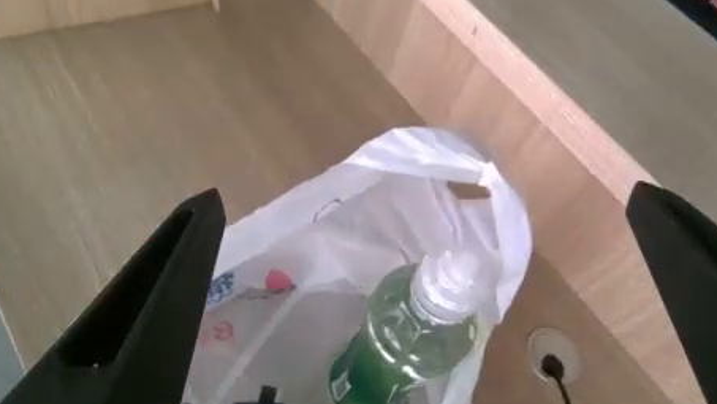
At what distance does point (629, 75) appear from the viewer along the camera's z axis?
394 mm

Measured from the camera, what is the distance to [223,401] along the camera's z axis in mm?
403

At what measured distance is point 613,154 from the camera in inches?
13.67

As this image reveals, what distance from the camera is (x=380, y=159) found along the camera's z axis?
0.385 meters

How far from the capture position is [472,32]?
400mm

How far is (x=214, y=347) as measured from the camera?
0.424m
